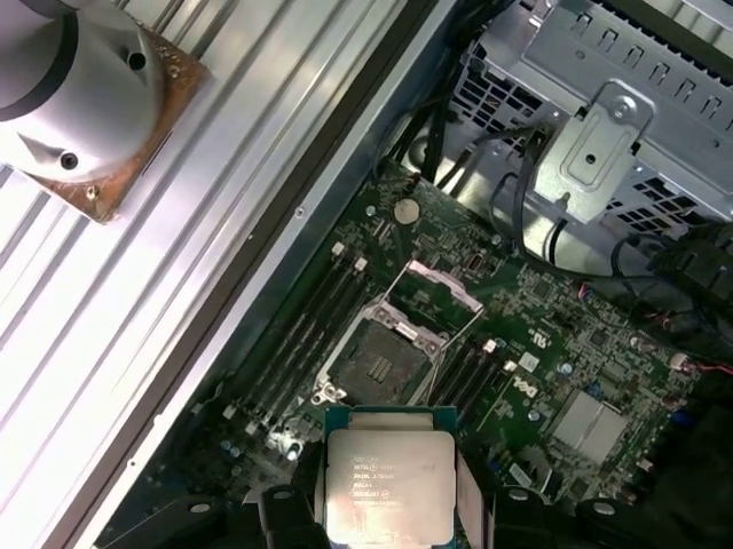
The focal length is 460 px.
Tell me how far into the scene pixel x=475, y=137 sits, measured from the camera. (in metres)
I'd say 0.377 metres.
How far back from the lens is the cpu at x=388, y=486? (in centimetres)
Maybe 15.1 centimetres.
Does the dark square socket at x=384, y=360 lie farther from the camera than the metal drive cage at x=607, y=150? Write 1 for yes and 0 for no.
1
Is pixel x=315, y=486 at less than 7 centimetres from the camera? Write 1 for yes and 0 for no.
0
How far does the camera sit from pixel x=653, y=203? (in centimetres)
Pixel x=653, y=203 sits about 31.2 centimetres away.
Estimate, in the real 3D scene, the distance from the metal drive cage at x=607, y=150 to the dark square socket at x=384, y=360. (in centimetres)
About 21.0 centimetres, straight-line.
